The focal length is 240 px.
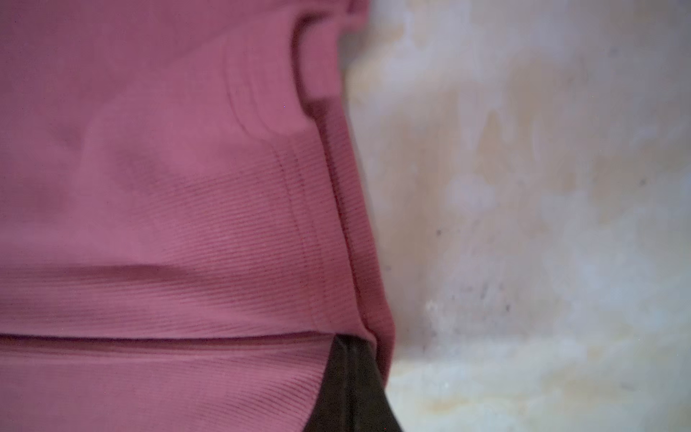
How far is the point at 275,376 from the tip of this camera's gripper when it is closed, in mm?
30

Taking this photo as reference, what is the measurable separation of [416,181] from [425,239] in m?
0.02

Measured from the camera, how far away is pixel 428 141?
8.6cm

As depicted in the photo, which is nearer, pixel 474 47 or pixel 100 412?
pixel 474 47

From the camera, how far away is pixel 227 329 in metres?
0.09

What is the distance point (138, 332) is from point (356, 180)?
101 mm

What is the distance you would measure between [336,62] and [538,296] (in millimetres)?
109

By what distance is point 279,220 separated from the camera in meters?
0.09

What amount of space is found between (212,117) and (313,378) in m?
0.09

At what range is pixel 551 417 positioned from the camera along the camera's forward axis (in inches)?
4.13

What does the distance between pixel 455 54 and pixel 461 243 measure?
0.06 metres

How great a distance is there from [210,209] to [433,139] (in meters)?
0.08

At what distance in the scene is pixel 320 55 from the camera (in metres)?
0.07

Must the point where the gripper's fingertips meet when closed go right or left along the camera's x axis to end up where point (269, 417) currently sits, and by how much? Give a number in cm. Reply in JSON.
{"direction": "left", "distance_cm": 3.2}

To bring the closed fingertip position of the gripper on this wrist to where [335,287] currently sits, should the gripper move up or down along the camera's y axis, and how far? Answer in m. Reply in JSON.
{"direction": "up", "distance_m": 0.024}

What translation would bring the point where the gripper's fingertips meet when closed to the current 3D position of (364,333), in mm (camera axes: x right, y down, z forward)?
(6, -9, -7)

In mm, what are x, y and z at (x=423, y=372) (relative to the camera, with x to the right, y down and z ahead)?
(31, 64, 103)

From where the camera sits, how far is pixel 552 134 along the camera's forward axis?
0.276 ft

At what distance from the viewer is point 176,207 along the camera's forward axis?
0.267 feet

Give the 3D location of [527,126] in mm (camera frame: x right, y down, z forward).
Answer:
(61, -27, 84)

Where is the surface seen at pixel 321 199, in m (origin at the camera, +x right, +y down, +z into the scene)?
(-0.010, -0.004, 0.084)

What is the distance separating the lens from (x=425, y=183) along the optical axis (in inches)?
3.48

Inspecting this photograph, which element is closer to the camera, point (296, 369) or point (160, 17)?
point (160, 17)

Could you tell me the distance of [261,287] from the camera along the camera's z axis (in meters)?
0.09
